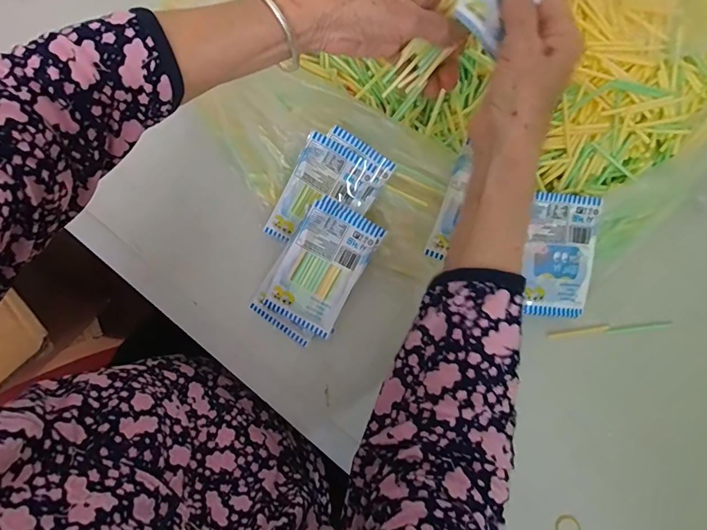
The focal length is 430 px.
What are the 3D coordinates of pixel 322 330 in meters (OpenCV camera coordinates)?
(-0.028, 0.057, 0.371)

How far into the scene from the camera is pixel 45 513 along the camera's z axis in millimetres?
198

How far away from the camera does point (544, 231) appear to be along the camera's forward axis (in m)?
0.391

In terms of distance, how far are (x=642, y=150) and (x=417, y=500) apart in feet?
1.224

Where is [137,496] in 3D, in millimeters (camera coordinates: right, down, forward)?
(-126, 135, 241)

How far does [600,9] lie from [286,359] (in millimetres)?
444

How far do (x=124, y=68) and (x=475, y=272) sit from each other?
26.1cm

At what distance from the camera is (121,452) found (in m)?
0.268

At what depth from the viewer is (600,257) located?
0.428 m

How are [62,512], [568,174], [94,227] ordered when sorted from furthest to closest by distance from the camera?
1. [568,174]
2. [94,227]
3. [62,512]

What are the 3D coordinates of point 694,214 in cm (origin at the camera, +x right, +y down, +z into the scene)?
(32.3, -4.8, 43.3)

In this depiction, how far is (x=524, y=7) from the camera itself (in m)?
0.299

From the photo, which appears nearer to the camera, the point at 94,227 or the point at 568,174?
the point at 94,227

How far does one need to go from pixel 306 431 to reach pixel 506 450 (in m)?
0.175

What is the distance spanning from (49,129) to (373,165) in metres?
0.237

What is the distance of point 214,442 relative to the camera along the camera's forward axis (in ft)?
1.128

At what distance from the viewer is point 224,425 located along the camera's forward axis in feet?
1.183

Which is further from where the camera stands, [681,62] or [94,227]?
[681,62]

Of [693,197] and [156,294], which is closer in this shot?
[156,294]

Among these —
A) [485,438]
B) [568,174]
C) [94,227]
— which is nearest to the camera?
[485,438]

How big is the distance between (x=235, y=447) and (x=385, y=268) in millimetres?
198

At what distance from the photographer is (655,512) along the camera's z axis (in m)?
0.615

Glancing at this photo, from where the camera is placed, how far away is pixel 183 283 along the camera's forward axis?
1.286ft
